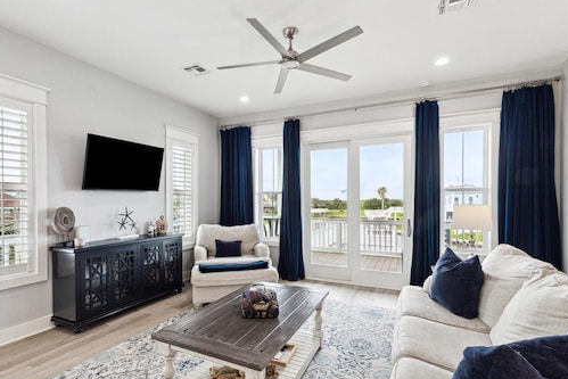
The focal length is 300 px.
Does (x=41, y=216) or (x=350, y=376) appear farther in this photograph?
(x=41, y=216)

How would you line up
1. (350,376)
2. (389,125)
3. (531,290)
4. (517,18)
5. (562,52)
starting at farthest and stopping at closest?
(389,125) → (562,52) → (517,18) → (350,376) → (531,290)

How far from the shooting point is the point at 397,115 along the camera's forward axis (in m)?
4.32

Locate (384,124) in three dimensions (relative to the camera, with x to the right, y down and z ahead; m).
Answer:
(1.41, -0.92, 4.42)

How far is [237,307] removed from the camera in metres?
2.30

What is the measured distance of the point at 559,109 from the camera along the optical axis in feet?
11.9

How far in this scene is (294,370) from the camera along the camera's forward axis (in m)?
2.10

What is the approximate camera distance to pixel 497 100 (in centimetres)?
388

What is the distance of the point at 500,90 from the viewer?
386cm

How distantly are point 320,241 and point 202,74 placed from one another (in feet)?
9.97

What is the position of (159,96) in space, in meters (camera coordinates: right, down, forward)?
(-1.80, -1.34, 4.24)

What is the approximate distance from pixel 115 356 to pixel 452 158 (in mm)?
4392

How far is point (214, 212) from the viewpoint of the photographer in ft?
17.8

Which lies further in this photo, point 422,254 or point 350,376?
point 422,254

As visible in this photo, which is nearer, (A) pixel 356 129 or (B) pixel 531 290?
(B) pixel 531 290

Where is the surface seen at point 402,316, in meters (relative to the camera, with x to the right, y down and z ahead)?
(0.85, 0.93, 2.23)

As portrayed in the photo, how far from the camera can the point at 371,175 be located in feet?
15.0

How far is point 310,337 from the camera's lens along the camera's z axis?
263 cm

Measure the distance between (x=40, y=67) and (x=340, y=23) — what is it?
288 centimetres

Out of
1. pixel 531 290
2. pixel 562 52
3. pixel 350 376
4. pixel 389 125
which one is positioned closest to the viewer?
pixel 531 290

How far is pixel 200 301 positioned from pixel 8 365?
1744 millimetres

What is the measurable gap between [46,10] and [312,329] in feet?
11.7

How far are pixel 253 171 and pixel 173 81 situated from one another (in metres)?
1.98
